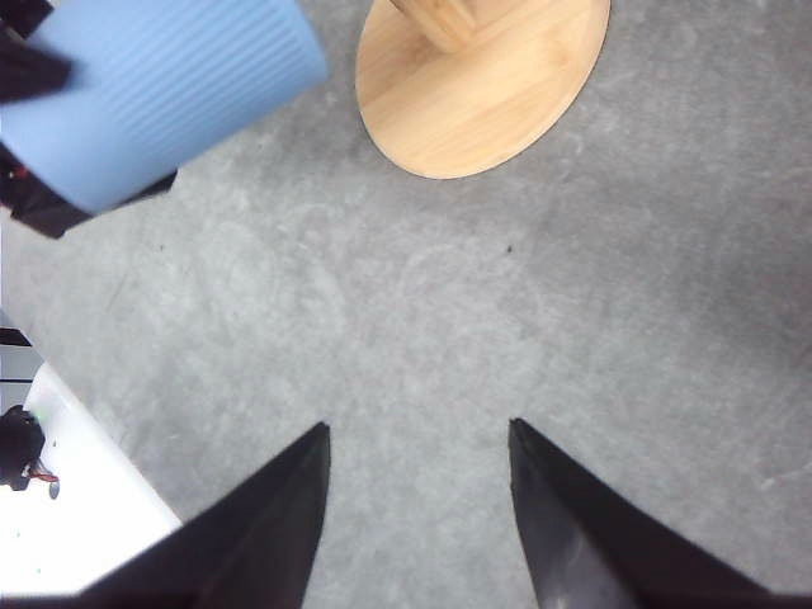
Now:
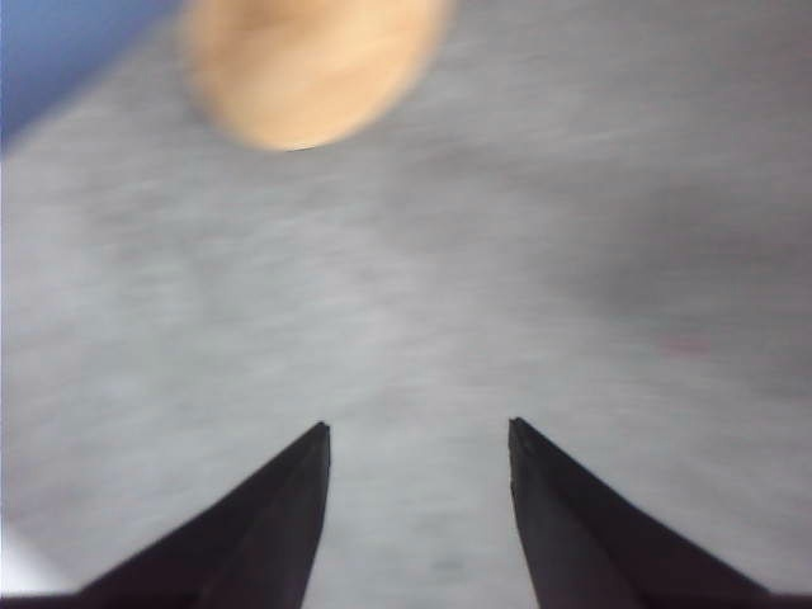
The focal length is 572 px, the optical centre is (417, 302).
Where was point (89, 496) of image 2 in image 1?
hidden
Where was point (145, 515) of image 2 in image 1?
hidden
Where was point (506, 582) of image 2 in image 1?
out of view
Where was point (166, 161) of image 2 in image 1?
[333, 183]
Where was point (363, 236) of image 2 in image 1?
[507, 263]
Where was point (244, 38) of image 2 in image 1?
[411, 72]
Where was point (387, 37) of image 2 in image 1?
[548, 70]
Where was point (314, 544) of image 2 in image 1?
on the gripper
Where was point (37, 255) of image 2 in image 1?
[220, 260]
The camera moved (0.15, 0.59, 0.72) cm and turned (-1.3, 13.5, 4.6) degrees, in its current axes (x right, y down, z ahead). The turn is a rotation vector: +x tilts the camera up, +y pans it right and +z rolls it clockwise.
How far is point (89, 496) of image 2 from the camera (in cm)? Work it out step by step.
In image 1: hidden, so can't triangulate
Depth ≈ 33.2 cm
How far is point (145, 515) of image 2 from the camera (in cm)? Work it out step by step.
In image 1: hidden, so can't triangulate
Depth ≈ 31.6 cm
